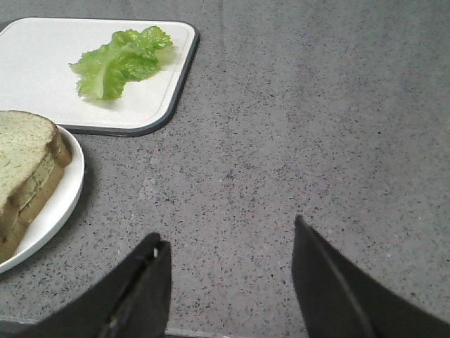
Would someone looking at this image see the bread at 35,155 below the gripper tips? no
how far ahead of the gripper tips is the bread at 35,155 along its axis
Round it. 20 centimeters
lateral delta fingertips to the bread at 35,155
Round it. left: 17 centimeters
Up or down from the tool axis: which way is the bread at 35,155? down
